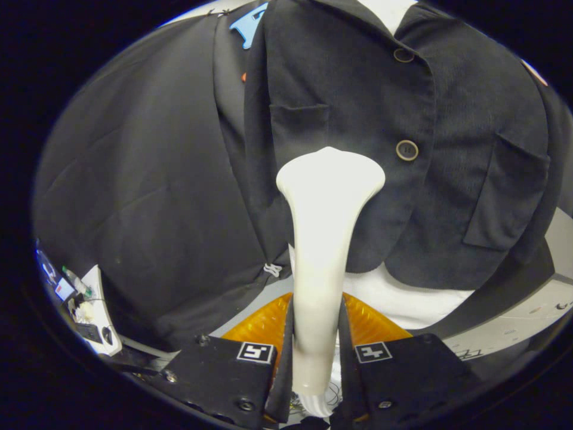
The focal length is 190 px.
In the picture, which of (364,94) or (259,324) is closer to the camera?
(259,324)

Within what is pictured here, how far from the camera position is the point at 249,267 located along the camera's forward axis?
1.162 metres

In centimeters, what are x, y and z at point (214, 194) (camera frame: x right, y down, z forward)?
(-31.6, -9.9, 79.3)

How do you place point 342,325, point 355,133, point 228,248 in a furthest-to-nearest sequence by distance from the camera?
point 228,248 → point 355,133 → point 342,325

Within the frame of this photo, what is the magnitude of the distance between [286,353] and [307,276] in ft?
0.199

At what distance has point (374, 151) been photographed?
0.144 m

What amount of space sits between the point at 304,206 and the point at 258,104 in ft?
0.584

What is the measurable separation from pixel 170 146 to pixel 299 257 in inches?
28.41

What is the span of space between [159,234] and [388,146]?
88.0 centimetres

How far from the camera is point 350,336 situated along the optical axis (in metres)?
0.074

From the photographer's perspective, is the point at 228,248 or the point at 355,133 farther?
the point at 228,248

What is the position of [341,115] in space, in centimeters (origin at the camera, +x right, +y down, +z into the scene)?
(4.5, -10.2, 14.4)

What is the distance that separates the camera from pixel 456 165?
108 millimetres

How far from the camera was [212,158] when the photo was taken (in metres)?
0.711

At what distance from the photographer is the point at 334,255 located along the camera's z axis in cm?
11.9

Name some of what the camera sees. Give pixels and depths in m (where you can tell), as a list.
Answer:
- chest pocket (299,128): 0.174 m
- white garment steamer (323,239): 0.124 m
- bigger side pocket (505,197)
- black jacket (350,119): 0.142 m

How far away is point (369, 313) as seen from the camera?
0.317 ft

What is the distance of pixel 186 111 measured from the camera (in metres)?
0.545
